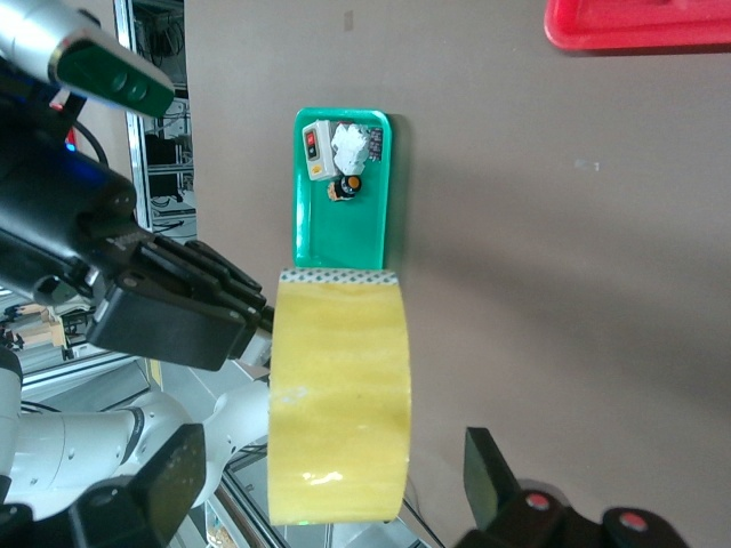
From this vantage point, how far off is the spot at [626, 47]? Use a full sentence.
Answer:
From the viewpoint of this photo, the spot at [626, 47] is 44.6 centimetres away.
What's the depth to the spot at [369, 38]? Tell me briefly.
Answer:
The spot at [369, 38] is at a depth of 72.2 centimetres.
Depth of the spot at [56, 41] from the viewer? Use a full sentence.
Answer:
Along the camera's viewing axis, the spot at [56, 41] is 18.1 centimetres out.
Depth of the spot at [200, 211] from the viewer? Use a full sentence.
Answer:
The picture puts the spot at [200, 211] at a depth of 136.1 centimetres.
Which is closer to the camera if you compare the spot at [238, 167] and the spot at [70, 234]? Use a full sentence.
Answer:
Comparing the spot at [238, 167] with the spot at [70, 234], the nearer to the camera is the spot at [70, 234].
